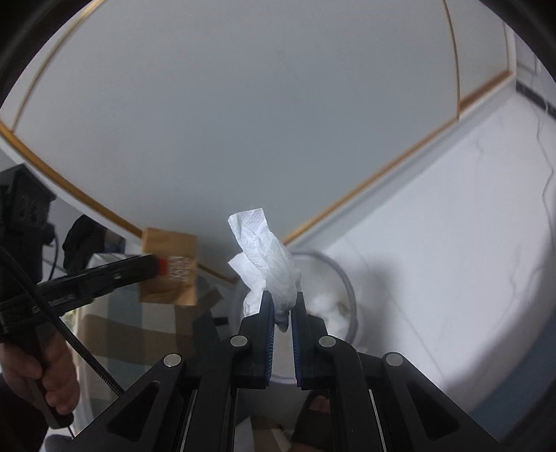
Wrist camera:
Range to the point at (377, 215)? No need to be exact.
approximately 53 centimetres
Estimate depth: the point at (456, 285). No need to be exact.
approximately 35 centimetres
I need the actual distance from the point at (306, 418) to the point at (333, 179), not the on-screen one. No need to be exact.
approximately 51 centimetres
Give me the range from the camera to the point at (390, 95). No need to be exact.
approximately 31 centimetres
